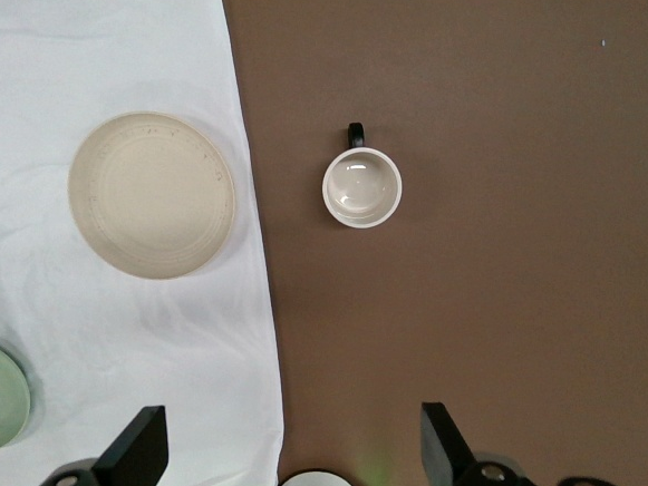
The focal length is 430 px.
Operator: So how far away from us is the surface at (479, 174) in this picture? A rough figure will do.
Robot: about 60 centimeters
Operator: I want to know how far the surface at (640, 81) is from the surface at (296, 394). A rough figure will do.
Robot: about 65 centimeters
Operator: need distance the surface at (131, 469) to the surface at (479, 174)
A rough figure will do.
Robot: about 57 centimeters
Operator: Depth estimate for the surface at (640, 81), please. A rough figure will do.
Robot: about 57 centimeters
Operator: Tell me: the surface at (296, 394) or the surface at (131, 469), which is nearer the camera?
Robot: the surface at (131, 469)
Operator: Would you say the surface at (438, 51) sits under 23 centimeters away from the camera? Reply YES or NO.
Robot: NO
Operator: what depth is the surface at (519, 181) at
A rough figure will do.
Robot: about 60 centimeters
